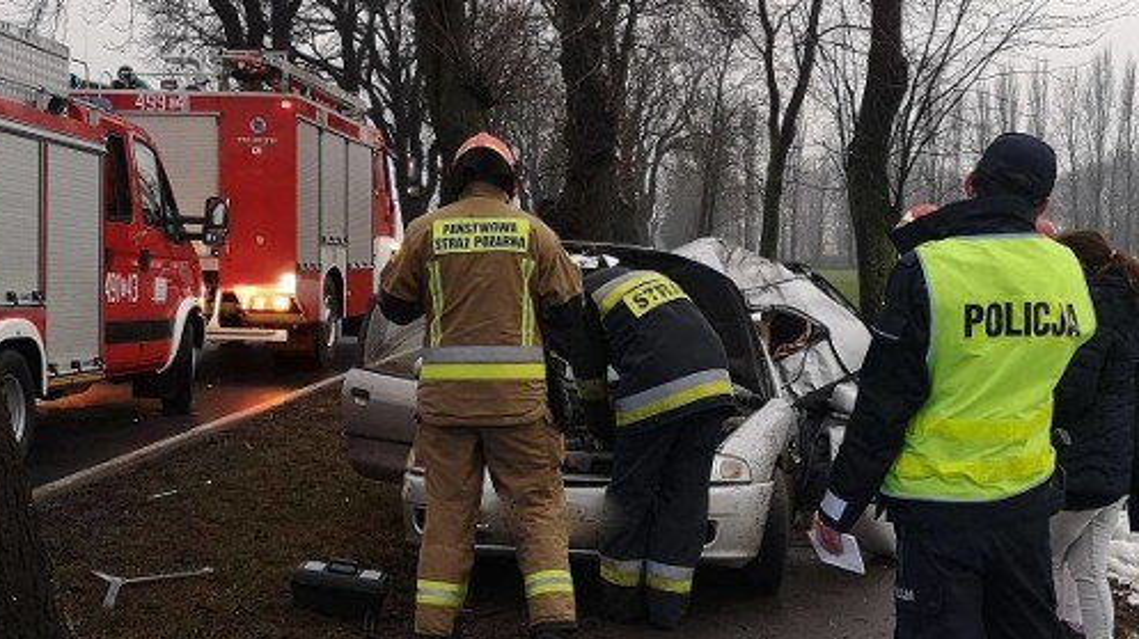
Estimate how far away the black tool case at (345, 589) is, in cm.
530.9
